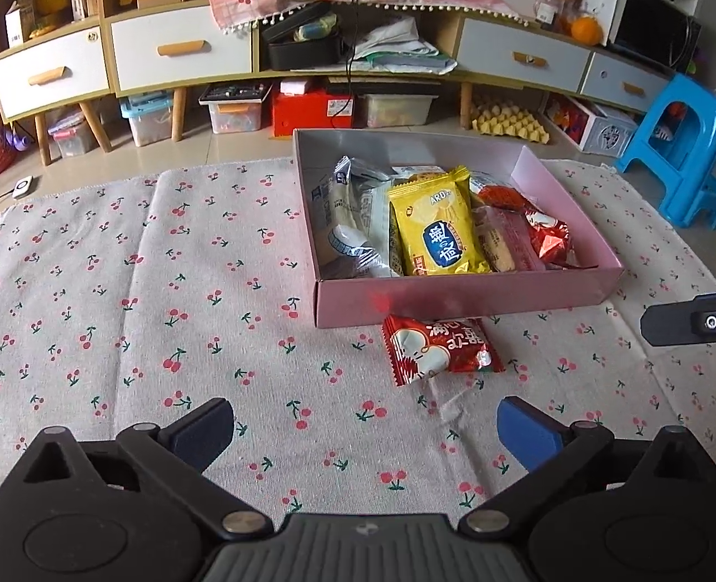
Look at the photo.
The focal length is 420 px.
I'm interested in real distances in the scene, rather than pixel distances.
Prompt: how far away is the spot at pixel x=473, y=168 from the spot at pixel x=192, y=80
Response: around 83.7 centimeters

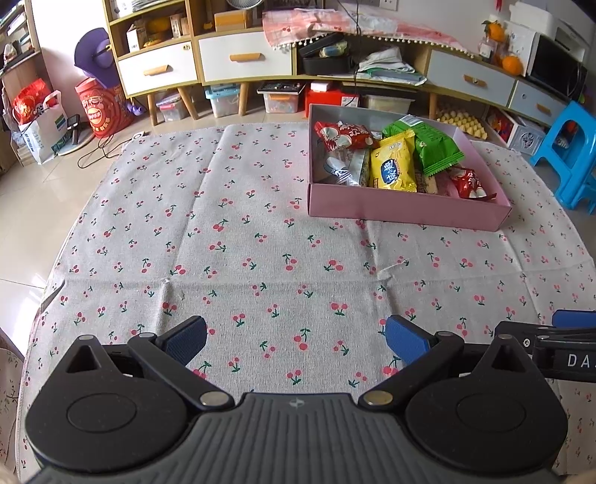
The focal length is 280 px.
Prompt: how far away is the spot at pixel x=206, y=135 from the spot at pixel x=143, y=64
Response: around 88.2 centimeters

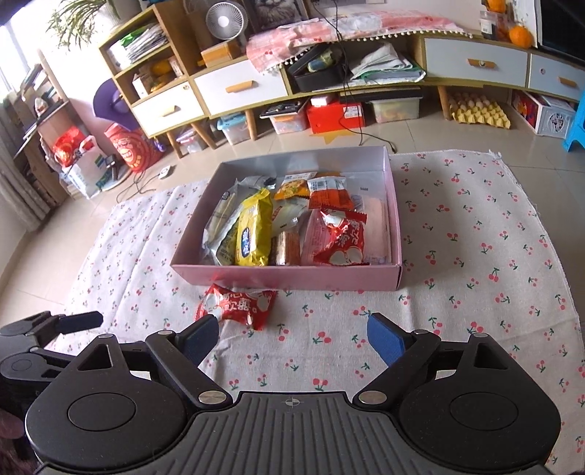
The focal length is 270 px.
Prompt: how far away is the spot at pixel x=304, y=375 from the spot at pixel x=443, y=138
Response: around 100.5 centimeters

